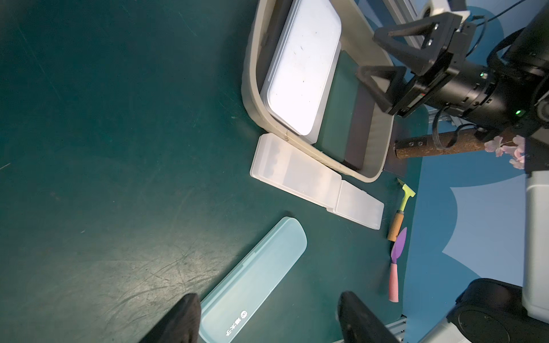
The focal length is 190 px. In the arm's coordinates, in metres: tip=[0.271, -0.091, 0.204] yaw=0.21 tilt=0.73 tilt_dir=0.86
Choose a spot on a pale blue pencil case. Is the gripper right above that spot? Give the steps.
Pale blue pencil case: at (252, 276)
Where the gripper would land: (188, 212)
Error right in the image ≈ 0.089 m
Error up in the image ≈ -0.104 m
Image right, in the arm's axes = (cos(yaw), sin(yaw)) = (cos(0.21), sin(0.21)) = (0.978, 0.208)
Image up, in the arm's axes = (-sin(yaw), cos(yaw)) = (-0.208, 0.978)
Move = error right × image right + error up × image up = 0.089 × (0.978, 0.208) + (-0.104) × (-0.208, 0.978) = (0.109, -0.083) m
Target = tip + move = (0.271, -0.091) + (0.109, -0.083) = (0.380, -0.174) m
Length of the move = √(0.109² + (-0.083)²) = 0.137 m
Lined up (within 0.02 m)? 0.137 ≥ 0.02, so no
